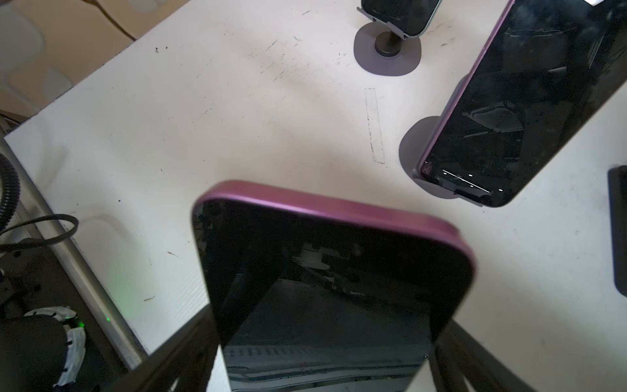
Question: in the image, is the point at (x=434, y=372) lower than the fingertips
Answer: Yes.

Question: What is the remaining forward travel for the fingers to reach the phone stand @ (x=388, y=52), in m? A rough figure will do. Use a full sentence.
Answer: For the fingertips to be even with the phone stand @ (x=388, y=52), the arm must advance 0.24 metres.

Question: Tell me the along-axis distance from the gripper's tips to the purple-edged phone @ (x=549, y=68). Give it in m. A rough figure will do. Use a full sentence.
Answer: The axial distance from the jaws to the purple-edged phone @ (x=549, y=68) is 0.08 metres.

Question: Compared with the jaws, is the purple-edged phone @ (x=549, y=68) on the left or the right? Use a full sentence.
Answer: To reach the purple-edged phone @ (x=549, y=68), the hand has to go right.

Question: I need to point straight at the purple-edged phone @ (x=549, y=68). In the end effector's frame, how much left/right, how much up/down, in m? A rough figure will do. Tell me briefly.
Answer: Move the gripper 0.13 metres right and 0.09 metres up.

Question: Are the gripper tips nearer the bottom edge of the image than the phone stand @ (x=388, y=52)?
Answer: Yes.

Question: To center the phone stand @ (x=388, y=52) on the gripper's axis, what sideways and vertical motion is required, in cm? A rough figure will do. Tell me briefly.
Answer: Move 8 centimetres right and 11 centimetres up.

